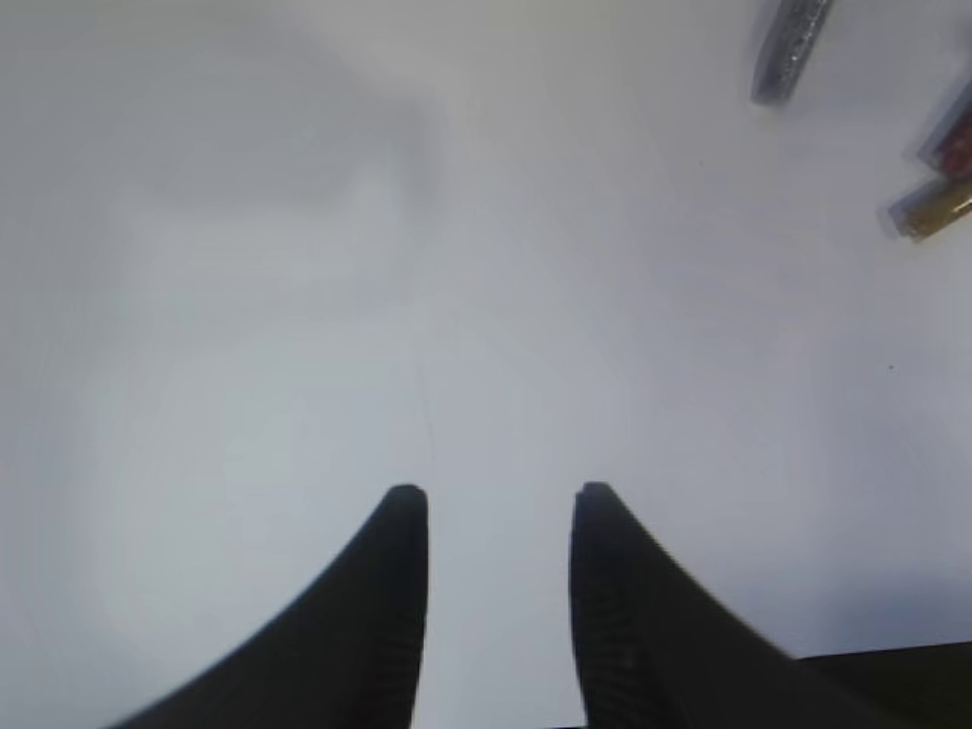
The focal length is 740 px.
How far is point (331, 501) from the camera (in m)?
0.350
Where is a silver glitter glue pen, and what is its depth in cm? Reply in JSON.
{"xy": [775, 90], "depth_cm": 31.1}
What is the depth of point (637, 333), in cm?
33.3
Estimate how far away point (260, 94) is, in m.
0.325
